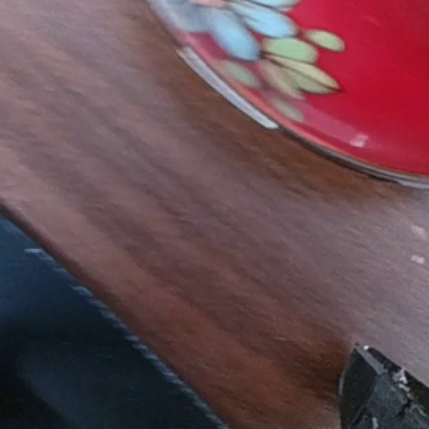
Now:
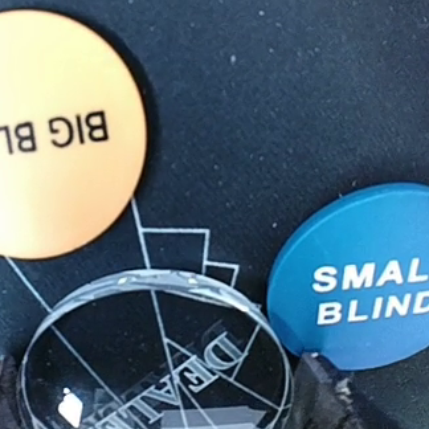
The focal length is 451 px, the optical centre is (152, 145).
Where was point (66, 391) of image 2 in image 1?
out of view
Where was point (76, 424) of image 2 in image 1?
out of view
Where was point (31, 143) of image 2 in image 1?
out of view
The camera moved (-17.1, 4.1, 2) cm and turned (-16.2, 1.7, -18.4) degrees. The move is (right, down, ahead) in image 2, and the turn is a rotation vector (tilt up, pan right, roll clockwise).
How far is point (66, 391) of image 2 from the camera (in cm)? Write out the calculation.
Same point in image 1: out of view, so can't triangulate
Depth by eye ≈ 8.8 cm
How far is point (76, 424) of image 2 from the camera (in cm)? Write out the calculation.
Same point in image 1: out of view, so can't triangulate
Depth by eye ≈ 8.7 cm
